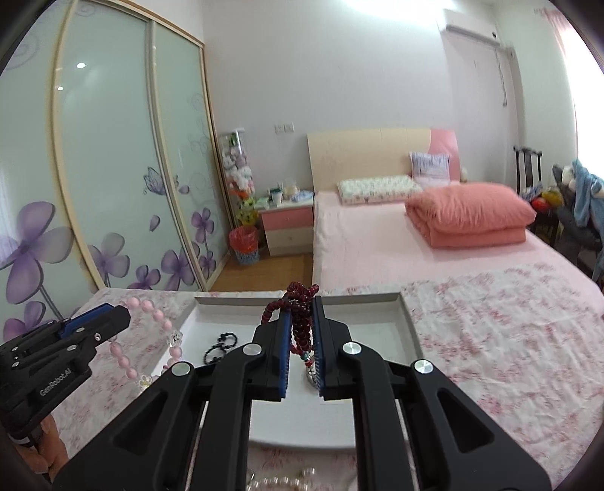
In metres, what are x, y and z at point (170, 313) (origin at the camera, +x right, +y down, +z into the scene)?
(-0.244, 0.127, 0.372)

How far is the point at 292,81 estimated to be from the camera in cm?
174.5

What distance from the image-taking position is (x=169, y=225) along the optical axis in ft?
4.491

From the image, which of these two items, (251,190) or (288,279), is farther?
(251,190)

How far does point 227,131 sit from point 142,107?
1.024m

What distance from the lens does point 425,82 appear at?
1606 mm

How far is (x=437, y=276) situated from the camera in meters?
0.835

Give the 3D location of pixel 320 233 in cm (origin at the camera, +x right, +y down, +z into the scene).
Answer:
(10.9, -6.8, 135.9)

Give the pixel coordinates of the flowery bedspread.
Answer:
(509,332)

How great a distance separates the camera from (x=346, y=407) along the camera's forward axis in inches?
7.65

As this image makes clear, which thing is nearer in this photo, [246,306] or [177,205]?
[246,306]

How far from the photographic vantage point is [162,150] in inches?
48.59

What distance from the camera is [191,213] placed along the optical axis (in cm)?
160.6

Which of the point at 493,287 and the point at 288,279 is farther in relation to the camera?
the point at 288,279

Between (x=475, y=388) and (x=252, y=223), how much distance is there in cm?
208.6

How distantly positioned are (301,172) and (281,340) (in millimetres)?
2154

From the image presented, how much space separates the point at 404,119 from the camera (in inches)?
71.14

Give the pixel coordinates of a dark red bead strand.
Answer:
[300,320]

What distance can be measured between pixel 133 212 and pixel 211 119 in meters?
1.337
